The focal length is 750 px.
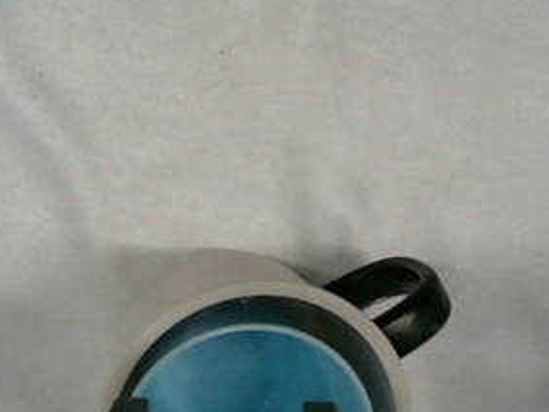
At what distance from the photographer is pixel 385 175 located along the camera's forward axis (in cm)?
30.6

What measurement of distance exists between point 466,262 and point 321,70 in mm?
101

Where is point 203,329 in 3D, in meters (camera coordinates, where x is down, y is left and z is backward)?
(0.034, 0.019, -0.206)

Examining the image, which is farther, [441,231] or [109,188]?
[441,231]

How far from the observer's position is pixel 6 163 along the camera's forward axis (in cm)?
28.1

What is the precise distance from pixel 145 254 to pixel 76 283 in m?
0.029

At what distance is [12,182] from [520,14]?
0.215 meters

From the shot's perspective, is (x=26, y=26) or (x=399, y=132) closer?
(x=26, y=26)

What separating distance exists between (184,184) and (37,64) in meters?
0.071

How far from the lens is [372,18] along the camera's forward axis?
299mm

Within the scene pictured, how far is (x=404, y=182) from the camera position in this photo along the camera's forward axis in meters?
0.308

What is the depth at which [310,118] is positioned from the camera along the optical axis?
0.299 metres

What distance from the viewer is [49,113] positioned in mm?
282

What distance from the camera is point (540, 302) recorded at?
32.3 cm

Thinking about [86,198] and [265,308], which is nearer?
[265,308]

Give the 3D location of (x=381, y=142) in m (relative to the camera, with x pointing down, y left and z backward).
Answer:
(-0.026, -0.044, -0.305)

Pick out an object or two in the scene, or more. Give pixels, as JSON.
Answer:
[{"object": "blue cup", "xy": [229, 374]}, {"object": "white mug", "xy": [229, 273]}]

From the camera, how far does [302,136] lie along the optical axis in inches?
11.77
